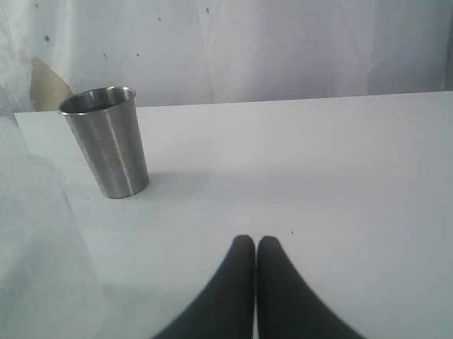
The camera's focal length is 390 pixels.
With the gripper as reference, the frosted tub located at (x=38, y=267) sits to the left.
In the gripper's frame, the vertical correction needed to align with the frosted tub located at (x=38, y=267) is 7.3 centimeters down.
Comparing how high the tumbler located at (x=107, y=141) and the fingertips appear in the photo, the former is higher.
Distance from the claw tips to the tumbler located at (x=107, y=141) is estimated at 31.7 centimeters.
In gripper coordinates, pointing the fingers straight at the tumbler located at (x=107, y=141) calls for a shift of 14.3 centimeters left and 3.4 centimeters down.
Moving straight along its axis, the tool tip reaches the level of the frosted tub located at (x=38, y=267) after 11.8 centimeters.
